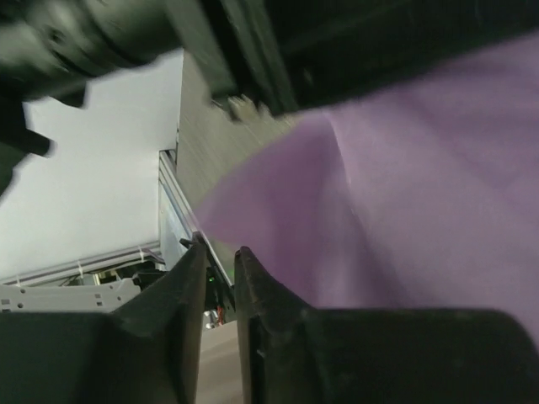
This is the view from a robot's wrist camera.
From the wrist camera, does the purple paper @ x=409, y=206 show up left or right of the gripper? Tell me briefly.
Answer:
In this image, the purple paper @ x=409, y=206 sits on the gripper's right.
